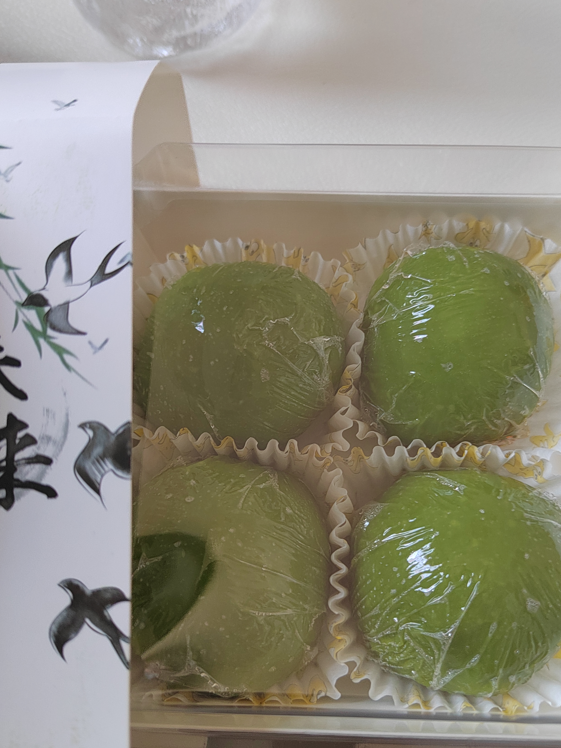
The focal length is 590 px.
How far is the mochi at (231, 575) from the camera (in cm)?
15.3
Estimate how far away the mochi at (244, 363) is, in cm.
16.8
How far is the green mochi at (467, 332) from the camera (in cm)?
16.7
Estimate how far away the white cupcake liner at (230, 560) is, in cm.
15.8
